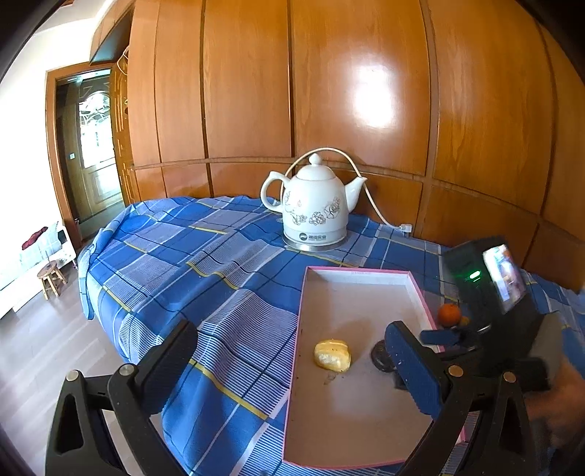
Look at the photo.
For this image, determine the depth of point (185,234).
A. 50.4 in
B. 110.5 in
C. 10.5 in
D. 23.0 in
D
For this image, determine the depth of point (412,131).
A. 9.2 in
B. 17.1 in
B
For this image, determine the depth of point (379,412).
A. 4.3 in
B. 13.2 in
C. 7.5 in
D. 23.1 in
C
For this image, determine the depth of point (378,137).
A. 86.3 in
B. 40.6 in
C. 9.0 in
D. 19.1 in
D
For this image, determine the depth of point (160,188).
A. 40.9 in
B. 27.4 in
A
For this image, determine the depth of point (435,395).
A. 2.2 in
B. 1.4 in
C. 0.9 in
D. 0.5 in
A
